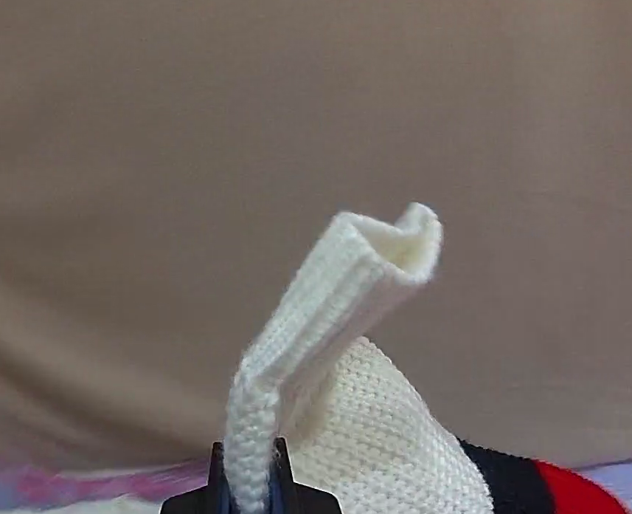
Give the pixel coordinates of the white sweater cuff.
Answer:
[360, 306]

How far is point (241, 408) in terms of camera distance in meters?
0.10

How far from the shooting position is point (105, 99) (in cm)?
23.4

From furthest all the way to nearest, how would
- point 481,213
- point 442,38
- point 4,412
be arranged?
point 4,412 > point 481,213 > point 442,38

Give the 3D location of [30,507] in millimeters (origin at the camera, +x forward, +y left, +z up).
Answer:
(406, 332, -285)

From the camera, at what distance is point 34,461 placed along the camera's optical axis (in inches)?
19.15

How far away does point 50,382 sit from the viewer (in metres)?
0.34

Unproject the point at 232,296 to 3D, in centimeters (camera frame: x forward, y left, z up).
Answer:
(28.2, 5.1, -2.4)

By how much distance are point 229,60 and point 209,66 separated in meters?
0.01

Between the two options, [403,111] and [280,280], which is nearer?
[403,111]

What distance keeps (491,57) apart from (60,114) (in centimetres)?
24.3

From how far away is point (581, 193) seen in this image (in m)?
0.24

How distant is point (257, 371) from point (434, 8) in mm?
209

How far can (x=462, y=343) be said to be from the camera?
0.28 m

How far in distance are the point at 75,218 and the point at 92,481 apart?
0.37 metres

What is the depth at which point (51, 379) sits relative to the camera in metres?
0.34

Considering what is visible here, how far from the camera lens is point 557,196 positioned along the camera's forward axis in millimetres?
243

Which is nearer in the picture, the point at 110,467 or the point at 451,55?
the point at 451,55
